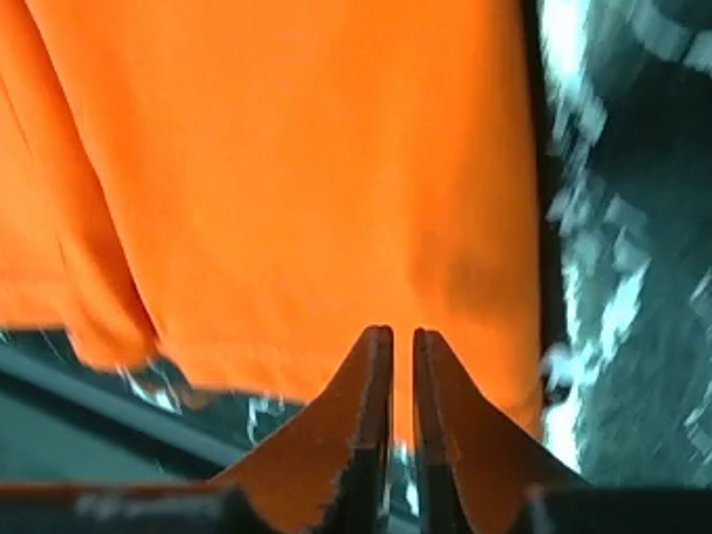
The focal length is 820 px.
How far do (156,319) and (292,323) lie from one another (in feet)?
0.141

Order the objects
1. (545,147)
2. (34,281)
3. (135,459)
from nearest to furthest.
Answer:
1. (545,147)
2. (34,281)
3. (135,459)

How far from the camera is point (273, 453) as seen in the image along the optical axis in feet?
0.299

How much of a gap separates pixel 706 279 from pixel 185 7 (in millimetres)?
111

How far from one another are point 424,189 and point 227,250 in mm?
60

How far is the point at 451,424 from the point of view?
0.097m

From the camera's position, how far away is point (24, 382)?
0.360m

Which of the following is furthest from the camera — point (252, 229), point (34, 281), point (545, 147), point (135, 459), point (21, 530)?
point (135, 459)

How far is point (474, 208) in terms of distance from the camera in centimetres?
14.8

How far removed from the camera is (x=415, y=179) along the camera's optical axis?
0.151m

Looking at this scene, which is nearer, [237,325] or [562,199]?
[562,199]

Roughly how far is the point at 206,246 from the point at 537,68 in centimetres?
9.3

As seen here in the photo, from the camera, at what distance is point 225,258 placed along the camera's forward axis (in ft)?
0.634

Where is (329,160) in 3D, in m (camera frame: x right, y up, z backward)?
(-0.005, 0.021, -0.162)

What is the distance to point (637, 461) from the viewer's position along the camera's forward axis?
17.8 cm

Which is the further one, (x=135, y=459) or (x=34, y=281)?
(x=135, y=459)

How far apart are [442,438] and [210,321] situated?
4.80 inches

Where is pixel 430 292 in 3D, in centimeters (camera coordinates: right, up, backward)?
(1.5, -0.5, -16.6)

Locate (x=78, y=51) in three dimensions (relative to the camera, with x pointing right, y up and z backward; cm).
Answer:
(-5.9, 4.6, -17.7)

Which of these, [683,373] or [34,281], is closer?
[683,373]

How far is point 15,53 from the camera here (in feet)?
0.623

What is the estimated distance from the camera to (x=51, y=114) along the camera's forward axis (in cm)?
19.7
